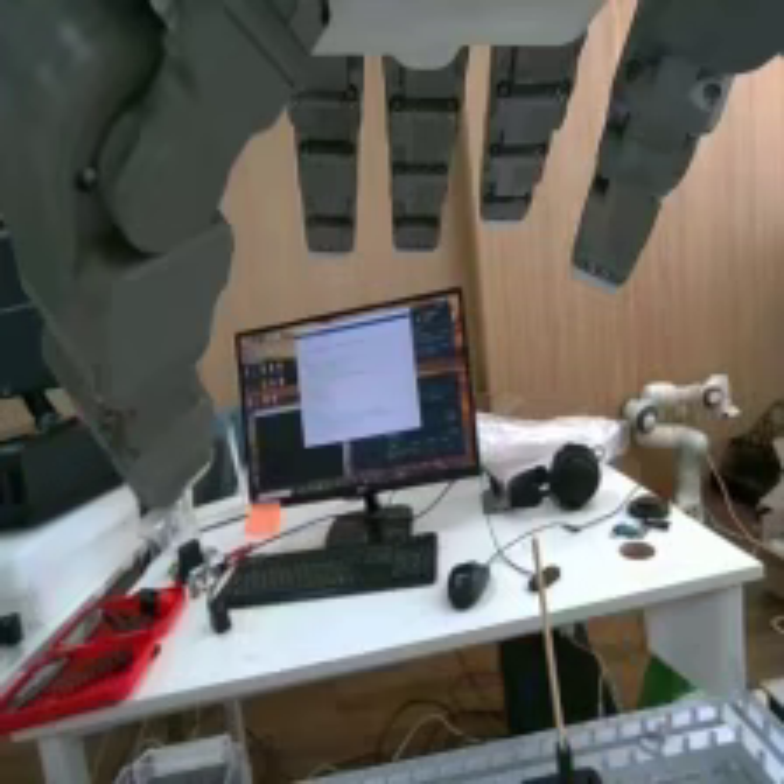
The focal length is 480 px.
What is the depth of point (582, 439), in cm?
117.7
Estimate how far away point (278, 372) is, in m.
1.129
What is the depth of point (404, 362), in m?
1.094
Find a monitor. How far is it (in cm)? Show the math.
Position in the image: (358, 393)
Endpoints: (245, 432), (474, 407)
Apparent size = sqrt((474 - 245)^2 + (432 - 407)^2) = 230 px
Physical size ≈ 53.9 cm
Distance = focal length * physical size / apparent size = 480 * 53.9 / 230 = 112.5 cm
